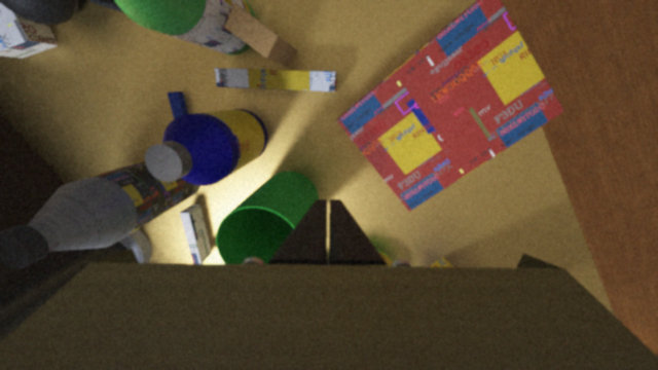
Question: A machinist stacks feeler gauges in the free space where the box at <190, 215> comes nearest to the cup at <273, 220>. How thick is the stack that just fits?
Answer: roughly 0.10 m

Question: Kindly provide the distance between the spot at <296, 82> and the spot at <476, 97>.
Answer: roughly 0.18 m

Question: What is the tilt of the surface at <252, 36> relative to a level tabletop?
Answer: roughly 0°

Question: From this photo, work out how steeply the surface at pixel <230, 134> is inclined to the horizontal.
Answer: roughly 89°

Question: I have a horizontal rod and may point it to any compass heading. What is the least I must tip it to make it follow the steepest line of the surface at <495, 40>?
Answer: roughly 0°

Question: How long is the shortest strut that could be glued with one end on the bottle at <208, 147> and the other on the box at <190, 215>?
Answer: roughly 0.09 m

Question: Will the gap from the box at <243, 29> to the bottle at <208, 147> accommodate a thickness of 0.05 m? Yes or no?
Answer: yes

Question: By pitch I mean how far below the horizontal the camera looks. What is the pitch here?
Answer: roughly 70°

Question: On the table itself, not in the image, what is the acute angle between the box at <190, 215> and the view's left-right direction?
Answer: roughly 87°

